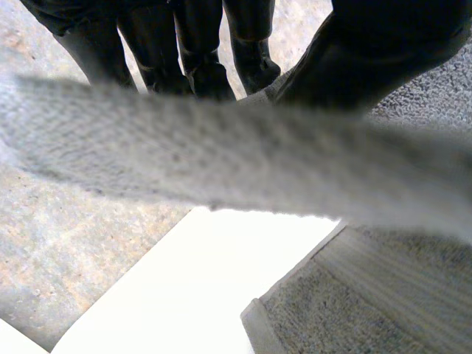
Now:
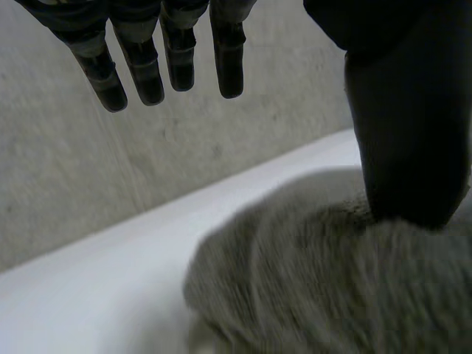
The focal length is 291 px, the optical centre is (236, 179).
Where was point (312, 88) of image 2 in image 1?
out of view
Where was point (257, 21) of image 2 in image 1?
out of view
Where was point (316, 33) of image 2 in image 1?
out of view
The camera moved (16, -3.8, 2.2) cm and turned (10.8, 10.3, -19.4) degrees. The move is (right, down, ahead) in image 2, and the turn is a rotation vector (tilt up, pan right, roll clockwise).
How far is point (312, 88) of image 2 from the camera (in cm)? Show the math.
Match in image 1: out of view, so can't triangulate
Depth by eye ≈ 86.0 cm
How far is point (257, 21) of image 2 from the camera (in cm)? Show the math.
Match in image 1: out of view, so can't triangulate
Depth by eye ≈ 75.7 cm
